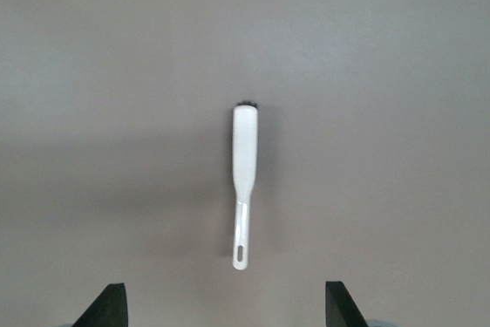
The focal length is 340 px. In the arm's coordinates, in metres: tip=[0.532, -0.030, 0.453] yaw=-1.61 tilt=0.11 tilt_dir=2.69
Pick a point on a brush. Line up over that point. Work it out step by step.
Brush: pixel (244, 177)
Going straight down, the gripper lands at: (250, 147)
Gap right in the picture ≈ -0.012 m
Gap up in the picture ≈ -0.053 m
Picture right, in the arm's axes = (cos(yaw), sin(yaw)) = (cos(-1.61), sin(-1.61)) = (-0.039, -0.999)
Picture up, in the arm's axes = (-sin(yaw), cos(yaw)) = (0.999, -0.039)
Move = gap right · picture right + gap up · picture up = -0.012 · (-0.039, -0.999) + (-0.053) · (0.999, -0.039) = (-0.052, 0.014) m
Goal = tip + move = (0.532, -0.030) + (-0.052, 0.014) = (0.480, -0.016) m
Length of the move = √((-0.052)² + 0.014²) = 0.054 m
Lined up before the move (within 0.02 m)? 0.054 ≥ 0.02, so no
